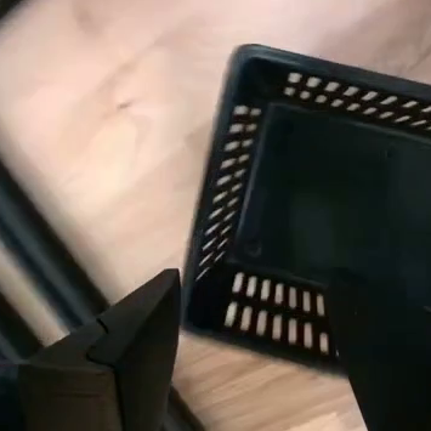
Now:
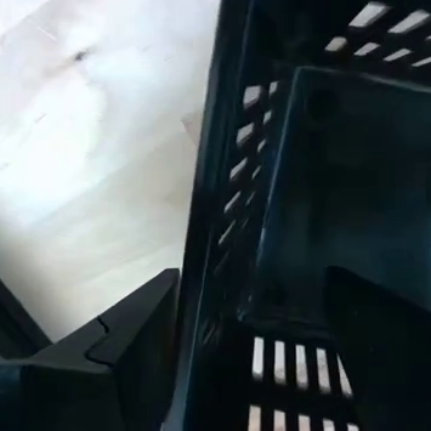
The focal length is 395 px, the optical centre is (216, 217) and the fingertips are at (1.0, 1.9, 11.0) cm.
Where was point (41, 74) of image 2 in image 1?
[100, 118]
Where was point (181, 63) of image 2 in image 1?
[186, 104]
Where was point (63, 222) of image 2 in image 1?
[112, 211]
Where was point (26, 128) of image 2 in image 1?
[90, 151]
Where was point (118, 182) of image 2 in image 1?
[146, 181]
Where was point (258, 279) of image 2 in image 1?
[240, 235]
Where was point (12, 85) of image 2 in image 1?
[83, 126]
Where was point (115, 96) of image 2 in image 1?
[145, 128]
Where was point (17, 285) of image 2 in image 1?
[83, 258]
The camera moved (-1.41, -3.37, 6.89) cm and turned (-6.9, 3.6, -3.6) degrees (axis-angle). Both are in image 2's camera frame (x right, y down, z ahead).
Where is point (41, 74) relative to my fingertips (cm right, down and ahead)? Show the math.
Same point in image 1: (100, 118)
Lens distortion: small
Without the rotation = (100, 118) rotated by (6.9, -3.6, 3.6) degrees = (76, 54)
Shift in x = 76 − 41 = 35 px
Pixels from centre = 76 − 216 = -140 px
Depth = (focal length × move right − pixels from centre × move ahead) / shift = (395 × (-1.41) − (-140) × 6.89) / 35 = (-556.95 − (-964.6)) / 35 = 407.65 / 35 = 11.6 cm
Right of the camera = (x − centre x) × depth / focal length = (41 − 216) × 11.6 / 395 = -5.1 cm
Down from the camera = (y − centre y) × depth / focal length = (74 − 217) × 11.6 / 395 = -4.2 cm
From the fingertips = (right, down, depth) − fingertips = (-5.1, -4.2, 11.6) − (1.0, 1.9, 11.0) = (-6.1, -6.1, 0.6) cm
Is that point where the fingertips would close? no
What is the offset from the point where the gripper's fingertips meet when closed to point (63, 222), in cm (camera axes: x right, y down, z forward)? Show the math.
Same point in image 1: (112, 211)
Lens distortion: small
Without the rotation = (112, 211) rotated by (6.9, -3.6, 3.6) degrees = (86, 155)
Shift in y = 155 − 222 = -67 px
Pixels from centre = 155 − 217 = -62 px
Depth = (focal length × move down − pixels from centre × move ahead) / shift = (395 × (-3.37) − (-62) × 6.89) / (-67) = (-1331.15 − (-427.18)) / (-67) = -903.97 / (-67) = 13.5 cm
Right of the camera = (x − centre x) × depth / focal length = (63 − 216) × 13.5 / 395 = -5.2 cm
Down from the camera = (y − centre y) × depth / focal length = (222 − 217) × 13.5 / 395 = 0.2 cm
From the fingertips = (right, down, depth) − fingertips = (-5.2, 0.2, 13.5) − (1.0, 1.9, 11.0) = (-6.2, -1.7, 2.5) cm
Is that point where the fingertips would close? no
